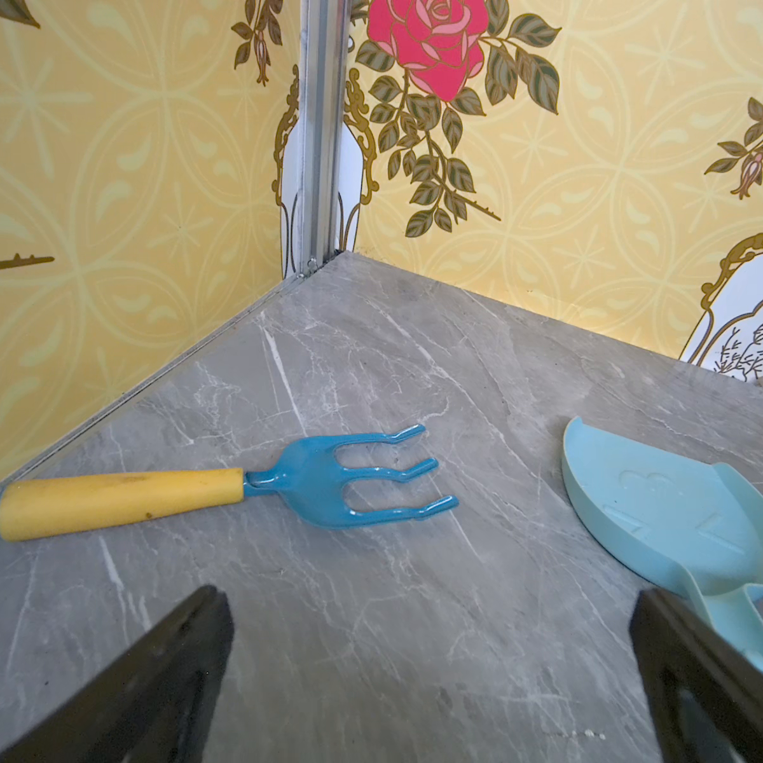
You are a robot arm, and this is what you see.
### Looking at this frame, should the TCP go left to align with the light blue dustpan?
no

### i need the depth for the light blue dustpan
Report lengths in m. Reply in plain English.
0.293 m.

